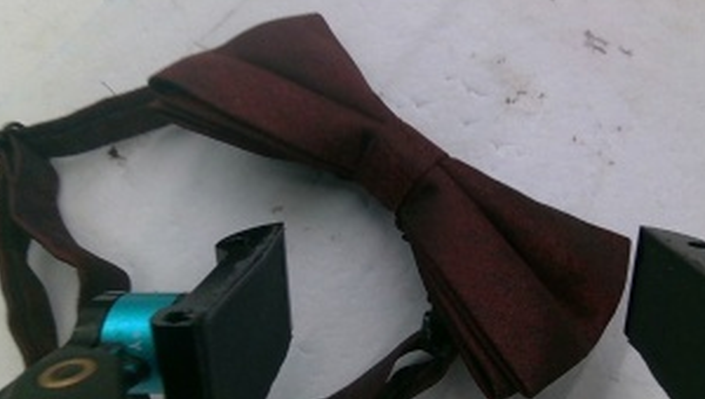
From the lens, the surface at (492,376) is about 8.8 cm away.
The scene depth at the surface at (579,109) is 14.7 cm.
From where the picture was taken, the surface at (233,212) is about 14.5 cm away.
